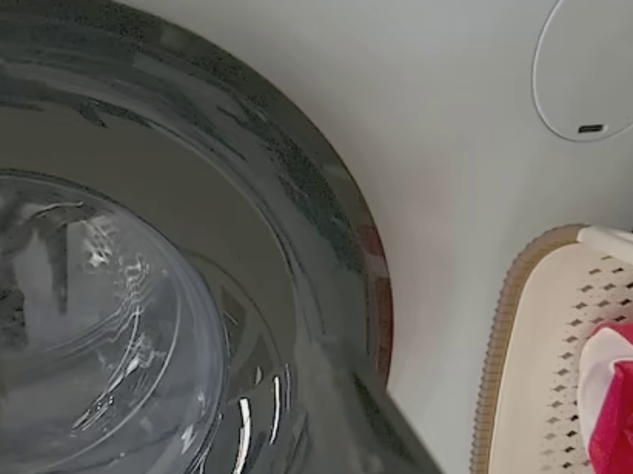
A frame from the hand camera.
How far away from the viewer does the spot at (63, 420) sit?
Roughly 0.507 meters.
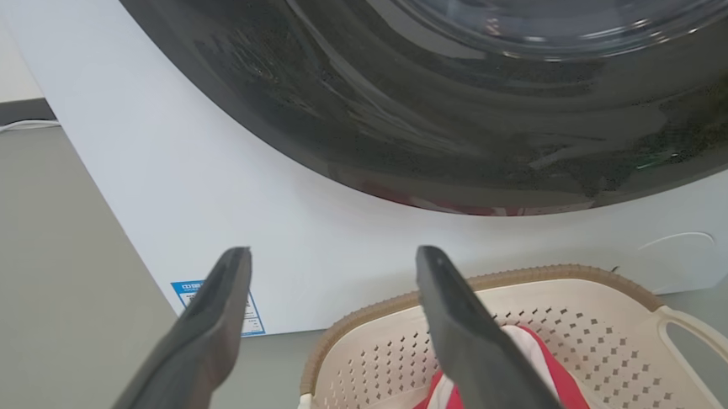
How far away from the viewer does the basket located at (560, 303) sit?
Roughly 0.376 meters.
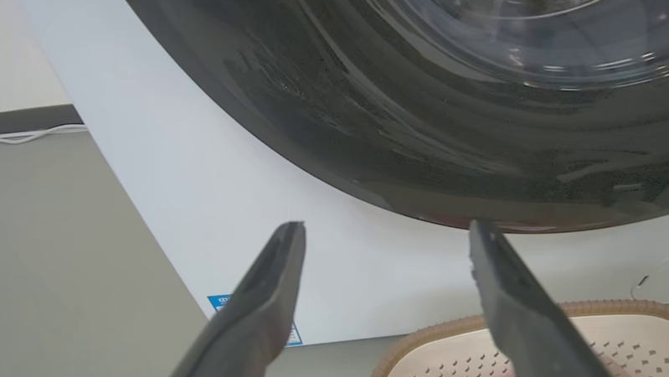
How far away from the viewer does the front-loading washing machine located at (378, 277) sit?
Roughly 0.384 meters.
